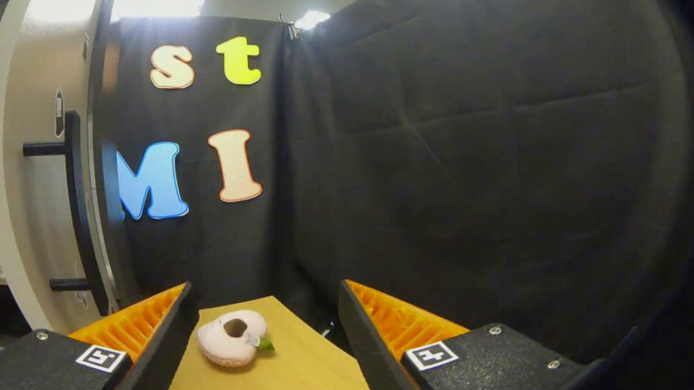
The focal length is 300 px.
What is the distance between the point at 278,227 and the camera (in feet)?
3.481

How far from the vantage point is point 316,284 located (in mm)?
1096

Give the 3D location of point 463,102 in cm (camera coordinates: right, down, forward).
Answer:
(32.2, -25.7, 69.2)

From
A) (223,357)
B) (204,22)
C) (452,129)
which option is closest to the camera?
(223,357)

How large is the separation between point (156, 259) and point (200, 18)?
1.103m

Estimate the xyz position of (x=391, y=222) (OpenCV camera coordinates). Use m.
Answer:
(0.141, 0.098, 0.895)

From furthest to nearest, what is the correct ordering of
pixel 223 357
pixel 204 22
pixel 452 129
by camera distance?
1. pixel 204 22
2. pixel 452 129
3. pixel 223 357

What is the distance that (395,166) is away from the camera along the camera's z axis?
0.870 metres

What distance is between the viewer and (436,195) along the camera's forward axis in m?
0.786

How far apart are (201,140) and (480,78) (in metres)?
0.901

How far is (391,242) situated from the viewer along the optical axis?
2.949 feet

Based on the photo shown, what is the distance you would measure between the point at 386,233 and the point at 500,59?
0.652 m

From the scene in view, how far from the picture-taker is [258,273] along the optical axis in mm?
1022

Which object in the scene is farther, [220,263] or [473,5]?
[220,263]

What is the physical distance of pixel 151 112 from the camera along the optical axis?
774 millimetres

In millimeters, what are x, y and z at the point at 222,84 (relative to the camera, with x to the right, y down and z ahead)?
(-453, -467, 937)

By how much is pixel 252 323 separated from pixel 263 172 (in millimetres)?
603

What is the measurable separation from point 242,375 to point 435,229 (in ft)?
2.176

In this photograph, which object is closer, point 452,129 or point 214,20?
point 452,129

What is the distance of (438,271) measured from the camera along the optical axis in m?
0.794

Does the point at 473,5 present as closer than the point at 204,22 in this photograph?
Yes

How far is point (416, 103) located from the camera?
794 millimetres

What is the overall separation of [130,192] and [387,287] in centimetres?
90.9
